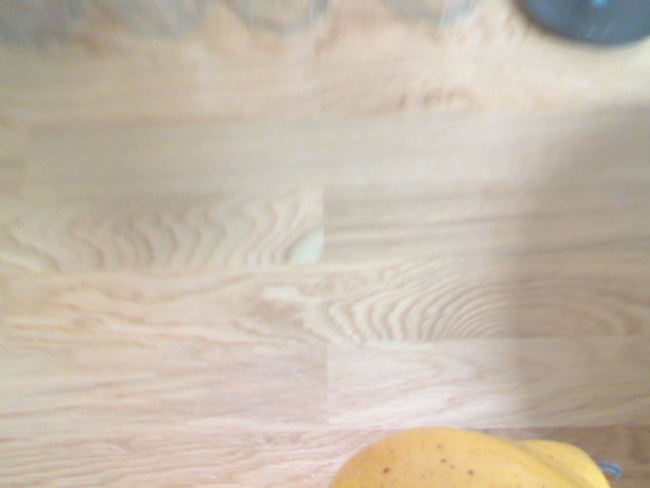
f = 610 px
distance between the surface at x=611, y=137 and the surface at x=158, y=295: 12 inches
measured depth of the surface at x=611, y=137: 15 inches
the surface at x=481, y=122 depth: 15 inches
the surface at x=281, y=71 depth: 16 inches
